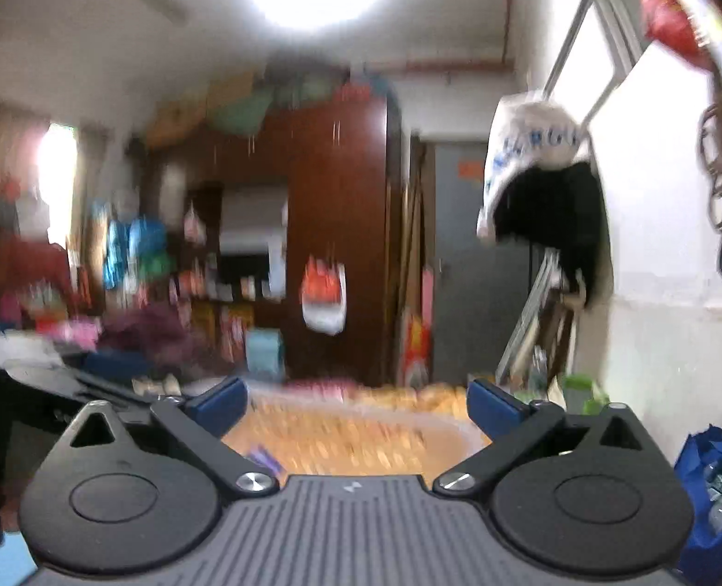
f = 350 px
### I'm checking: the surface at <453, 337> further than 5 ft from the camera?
yes

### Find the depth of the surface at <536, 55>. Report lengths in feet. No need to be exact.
5

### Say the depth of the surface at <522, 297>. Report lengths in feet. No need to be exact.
8

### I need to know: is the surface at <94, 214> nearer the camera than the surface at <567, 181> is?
no

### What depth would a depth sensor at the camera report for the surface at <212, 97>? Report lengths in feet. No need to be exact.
9

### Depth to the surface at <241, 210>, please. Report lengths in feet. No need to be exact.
11

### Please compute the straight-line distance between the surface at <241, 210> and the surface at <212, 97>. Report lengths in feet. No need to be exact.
4

